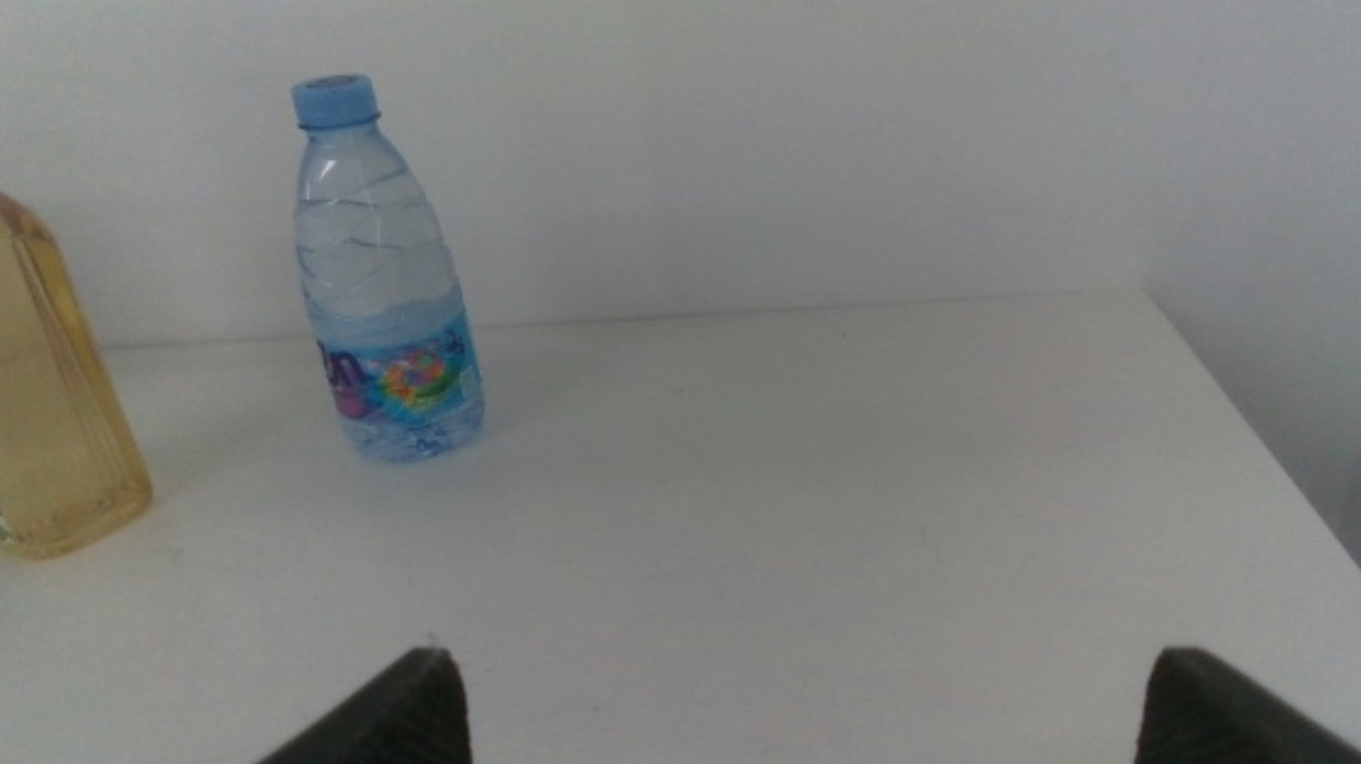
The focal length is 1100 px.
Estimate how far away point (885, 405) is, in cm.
53.8
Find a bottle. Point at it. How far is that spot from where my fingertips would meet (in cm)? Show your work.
Where the fingertips would meet: pixel (797, 740), depth ≈ 11.9 cm
Bottle: pixel (381, 281), depth ≈ 47.6 cm
Forward = object depth − fingertip depth = 47.6 − 11.9 = 35.7 cm
Right of the fingertips ≈ -15.8 cm
Down from the fingertips ≈ -10.2 cm
Distance = √(forward² + right² + down²) = √(35.7² + (-15.8)² + (-10.2)²) = 40.4 cm
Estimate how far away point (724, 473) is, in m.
0.49
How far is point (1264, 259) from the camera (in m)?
0.64
